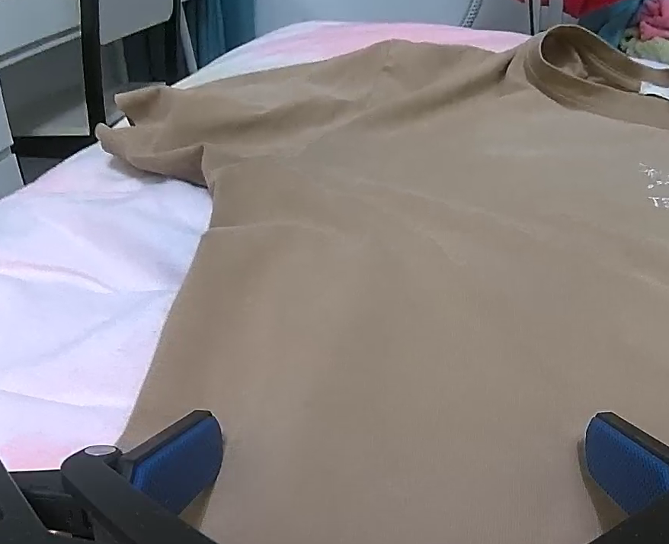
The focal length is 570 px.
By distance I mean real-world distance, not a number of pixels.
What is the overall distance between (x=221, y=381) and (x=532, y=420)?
0.096 metres

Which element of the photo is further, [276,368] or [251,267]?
[251,267]

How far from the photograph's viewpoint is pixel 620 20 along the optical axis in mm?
1109

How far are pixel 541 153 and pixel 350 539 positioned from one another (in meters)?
0.250

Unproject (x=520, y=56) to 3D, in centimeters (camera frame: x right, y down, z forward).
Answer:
(13.7, -16.4, 39.1)

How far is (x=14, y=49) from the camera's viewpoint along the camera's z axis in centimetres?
95.1

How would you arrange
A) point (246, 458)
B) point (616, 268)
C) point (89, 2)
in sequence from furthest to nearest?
point (89, 2), point (616, 268), point (246, 458)

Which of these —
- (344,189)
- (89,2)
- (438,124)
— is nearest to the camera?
(344,189)

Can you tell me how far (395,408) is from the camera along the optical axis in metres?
0.164

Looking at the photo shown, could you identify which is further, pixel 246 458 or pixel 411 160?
pixel 411 160

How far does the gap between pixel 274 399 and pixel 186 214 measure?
138 mm

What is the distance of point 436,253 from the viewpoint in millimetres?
227

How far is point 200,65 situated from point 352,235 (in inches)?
65.75

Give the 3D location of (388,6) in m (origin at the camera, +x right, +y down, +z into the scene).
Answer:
(0.142, -0.775, 1.529)

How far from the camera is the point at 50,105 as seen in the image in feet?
4.063

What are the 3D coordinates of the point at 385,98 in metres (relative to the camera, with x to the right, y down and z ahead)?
(0.032, -0.115, 0.362)

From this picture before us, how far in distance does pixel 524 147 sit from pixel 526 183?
0.045 m

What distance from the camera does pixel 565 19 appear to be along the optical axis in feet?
3.616

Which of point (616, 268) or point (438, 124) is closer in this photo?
point (616, 268)

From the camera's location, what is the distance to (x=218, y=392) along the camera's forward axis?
0.172 m

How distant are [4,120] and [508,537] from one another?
115.1 centimetres

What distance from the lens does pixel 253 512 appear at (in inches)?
5.45

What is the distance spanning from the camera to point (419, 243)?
0.233 m
